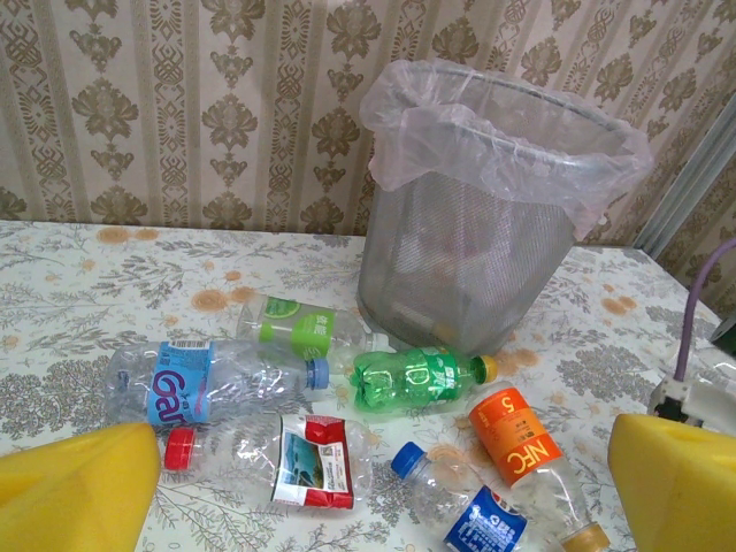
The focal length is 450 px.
1. A mislabeled point sits on the orange-labelled bottle at 530,460 although it was supposed to mark the glossy green bottle at 415,378. Is the mistake an offset to the left or right?
right
2. In a sideways sweep starting at the far right edge of the camera view, does the gripper line up with the glossy green bottle at 415,378 after or before its current spot?
before
3. Panning which way, left or right, would be sensible if you want the orange-labelled bottle at 530,460 centred in the shot?
right
